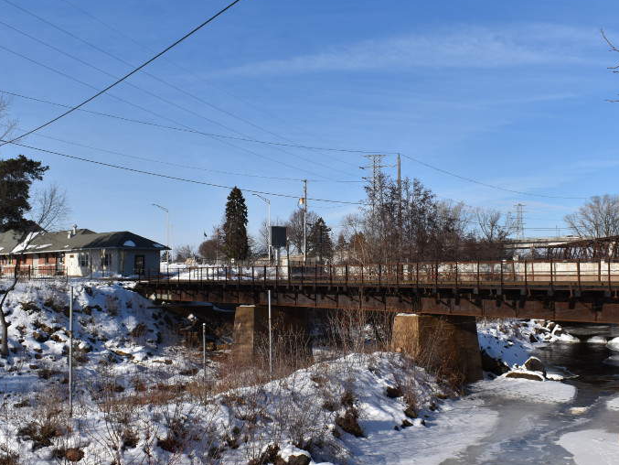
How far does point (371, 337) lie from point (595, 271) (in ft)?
53.0

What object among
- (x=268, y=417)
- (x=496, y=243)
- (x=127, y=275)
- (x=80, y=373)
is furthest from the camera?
(x=496, y=243)

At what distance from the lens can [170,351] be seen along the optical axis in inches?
1312

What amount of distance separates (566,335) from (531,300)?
24738 mm

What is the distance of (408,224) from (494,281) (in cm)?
3486

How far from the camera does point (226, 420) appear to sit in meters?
12.1

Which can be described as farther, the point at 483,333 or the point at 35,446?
the point at 483,333

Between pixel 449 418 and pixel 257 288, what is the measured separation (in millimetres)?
19315

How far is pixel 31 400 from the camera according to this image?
17.7m

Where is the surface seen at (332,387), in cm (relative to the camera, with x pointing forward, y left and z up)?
(1679, -71, -476)

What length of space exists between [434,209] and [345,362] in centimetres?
4797

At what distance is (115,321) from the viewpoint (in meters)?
36.1

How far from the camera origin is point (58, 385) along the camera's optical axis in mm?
21465

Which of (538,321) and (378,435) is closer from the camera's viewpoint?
(378,435)

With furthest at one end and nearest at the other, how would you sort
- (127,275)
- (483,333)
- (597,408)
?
(127,275), (483,333), (597,408)

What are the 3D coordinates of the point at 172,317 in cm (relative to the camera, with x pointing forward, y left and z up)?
(4118, 1010, -630)

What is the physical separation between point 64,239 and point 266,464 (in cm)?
6277

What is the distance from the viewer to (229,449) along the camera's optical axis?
1138cm

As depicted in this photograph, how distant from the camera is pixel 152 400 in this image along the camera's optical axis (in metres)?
13.6

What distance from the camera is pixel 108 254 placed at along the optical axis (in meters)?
58.5

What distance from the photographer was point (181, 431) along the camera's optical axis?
1129 cm

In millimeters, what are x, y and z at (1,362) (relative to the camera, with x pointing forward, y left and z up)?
(25153, 13784, -5870)

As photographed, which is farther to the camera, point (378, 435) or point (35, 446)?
point (378, 435)
